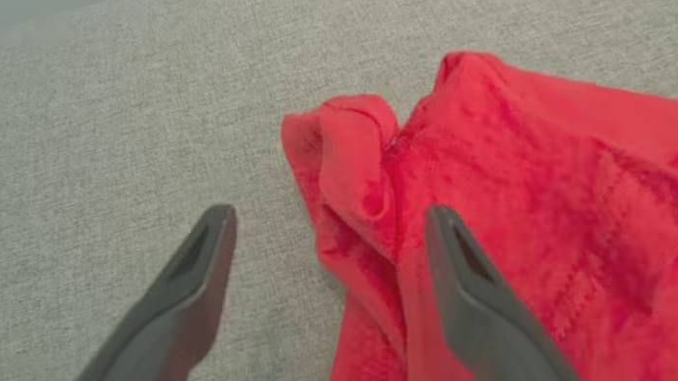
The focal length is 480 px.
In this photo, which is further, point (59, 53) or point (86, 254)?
point (59, 53)

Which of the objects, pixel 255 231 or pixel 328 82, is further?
pixel 328 82

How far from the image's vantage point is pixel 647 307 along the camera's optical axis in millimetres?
99

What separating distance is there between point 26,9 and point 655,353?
25.07 inches

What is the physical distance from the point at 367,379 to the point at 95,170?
5.62 inches

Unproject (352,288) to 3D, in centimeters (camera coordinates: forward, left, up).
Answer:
(13.9, -0.4, -2.9)

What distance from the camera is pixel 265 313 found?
0.535 ft

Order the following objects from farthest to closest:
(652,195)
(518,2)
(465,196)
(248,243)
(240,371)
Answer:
(518,2)
(248,243)
(240,371)
(465,196)
(652,195)

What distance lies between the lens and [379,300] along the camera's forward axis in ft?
0.431

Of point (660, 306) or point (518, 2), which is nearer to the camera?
point (660, 306)

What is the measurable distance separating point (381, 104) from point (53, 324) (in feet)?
0.464

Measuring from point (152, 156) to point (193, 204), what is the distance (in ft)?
0.106

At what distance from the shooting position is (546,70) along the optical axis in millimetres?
203

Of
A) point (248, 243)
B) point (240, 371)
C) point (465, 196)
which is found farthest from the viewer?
point (248, 243)

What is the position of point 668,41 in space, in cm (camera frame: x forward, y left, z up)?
(20.6, -14.1, 6.4)

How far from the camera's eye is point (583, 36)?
0.694 feet

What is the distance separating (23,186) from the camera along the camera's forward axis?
0.197 metres

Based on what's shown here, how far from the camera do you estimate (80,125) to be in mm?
211

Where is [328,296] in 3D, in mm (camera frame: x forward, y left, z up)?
(164, 4, -37)

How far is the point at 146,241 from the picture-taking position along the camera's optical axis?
17.9 cm

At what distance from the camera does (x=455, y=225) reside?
9.3cm

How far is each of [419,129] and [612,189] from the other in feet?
0.164

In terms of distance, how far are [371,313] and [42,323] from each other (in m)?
0.124
